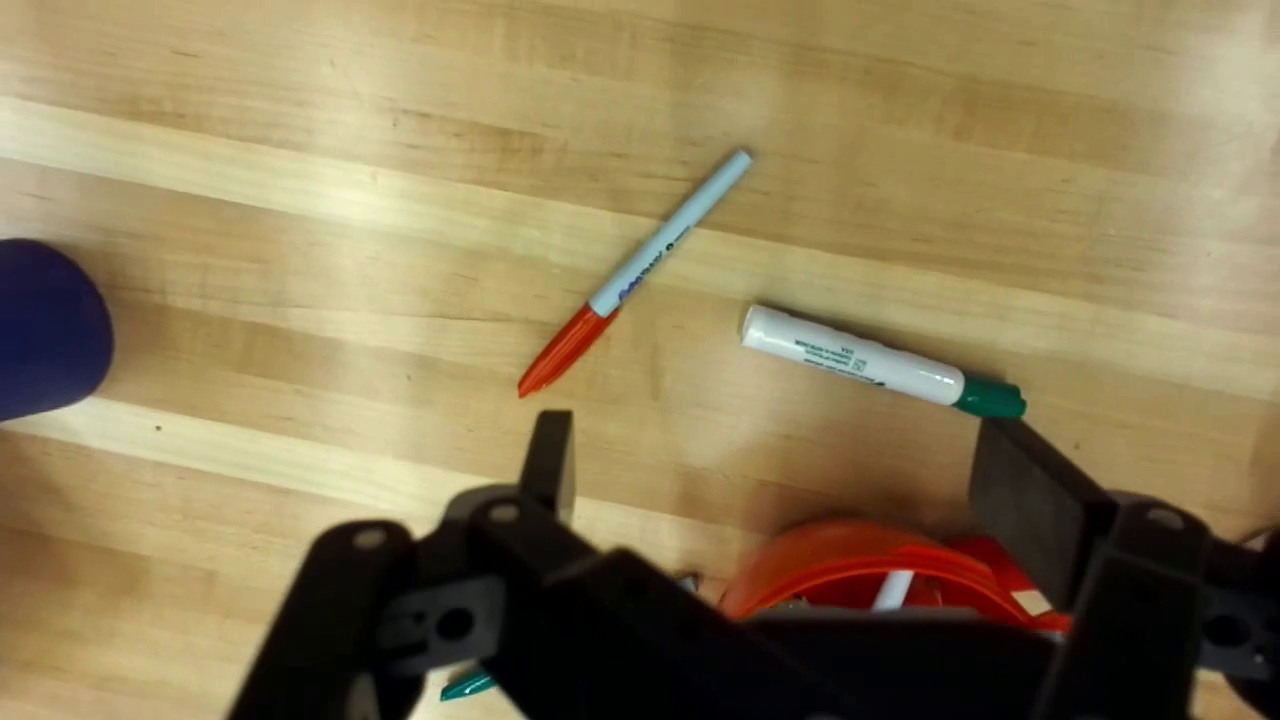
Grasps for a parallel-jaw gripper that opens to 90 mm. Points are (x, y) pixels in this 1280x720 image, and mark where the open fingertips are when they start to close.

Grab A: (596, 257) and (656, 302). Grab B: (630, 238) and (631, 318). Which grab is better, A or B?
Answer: A

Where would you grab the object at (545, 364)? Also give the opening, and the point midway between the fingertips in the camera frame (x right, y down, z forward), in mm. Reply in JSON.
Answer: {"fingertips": [[601, 251], [659, 306]], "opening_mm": 34, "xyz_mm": [-4, -35, 315]}

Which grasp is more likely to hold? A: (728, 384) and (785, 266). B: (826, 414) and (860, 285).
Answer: B

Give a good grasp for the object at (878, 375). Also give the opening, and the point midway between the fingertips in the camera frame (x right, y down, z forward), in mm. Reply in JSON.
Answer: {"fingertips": [[861, 404], [894, 318]], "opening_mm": 39, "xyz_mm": [102, 0, 314]}

